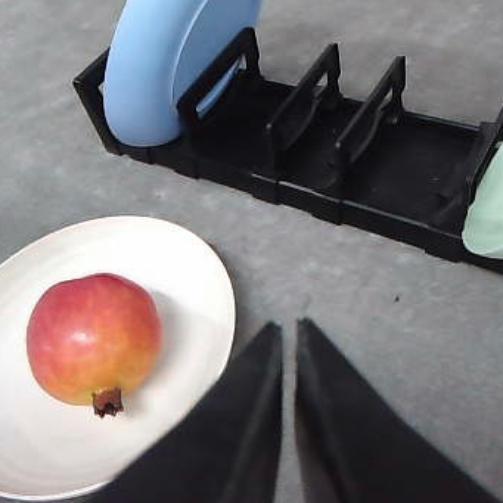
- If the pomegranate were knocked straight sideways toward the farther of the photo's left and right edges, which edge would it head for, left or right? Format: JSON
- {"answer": "right"}
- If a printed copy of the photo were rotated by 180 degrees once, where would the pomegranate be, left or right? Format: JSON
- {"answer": "right"}
